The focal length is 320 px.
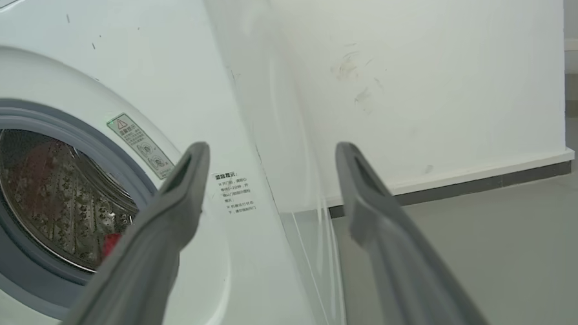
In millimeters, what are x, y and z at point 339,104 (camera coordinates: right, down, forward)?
(143, -168, 908)

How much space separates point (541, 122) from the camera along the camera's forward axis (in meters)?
0.871

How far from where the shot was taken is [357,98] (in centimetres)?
89.6

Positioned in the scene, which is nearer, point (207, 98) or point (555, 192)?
point (207, 98)

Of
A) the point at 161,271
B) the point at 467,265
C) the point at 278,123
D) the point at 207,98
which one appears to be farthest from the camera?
the point at 467,265

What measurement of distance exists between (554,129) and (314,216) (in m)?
0.754

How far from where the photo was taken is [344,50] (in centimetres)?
84.6

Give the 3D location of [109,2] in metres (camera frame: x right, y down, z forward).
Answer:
(-0.152, -0.135, 0.244)

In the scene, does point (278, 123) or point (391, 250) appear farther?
point (278, 123)

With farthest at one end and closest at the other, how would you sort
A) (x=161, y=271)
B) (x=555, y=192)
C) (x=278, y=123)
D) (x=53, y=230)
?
1. (x=555, y=192)
2. (x=53, y=230)
3. (x=278, y=123)
4. (x=161, y=271)

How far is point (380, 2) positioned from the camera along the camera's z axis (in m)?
0.789

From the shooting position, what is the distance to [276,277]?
36.8 cm

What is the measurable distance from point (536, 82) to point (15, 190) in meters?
1.189

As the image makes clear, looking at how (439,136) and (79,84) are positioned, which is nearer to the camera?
(79,84)

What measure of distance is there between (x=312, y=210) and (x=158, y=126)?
34.8cm

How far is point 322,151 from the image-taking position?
3.187 ft

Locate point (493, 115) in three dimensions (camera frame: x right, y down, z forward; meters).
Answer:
(0.553, -0.127, 0.875)

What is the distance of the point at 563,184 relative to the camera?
0.897 m

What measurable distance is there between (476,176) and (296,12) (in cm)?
68.9

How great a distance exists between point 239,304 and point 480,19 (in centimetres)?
85.0

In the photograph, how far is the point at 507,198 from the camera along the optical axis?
0.914 m

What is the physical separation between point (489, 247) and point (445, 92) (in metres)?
0.401

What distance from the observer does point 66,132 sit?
0.319 meters
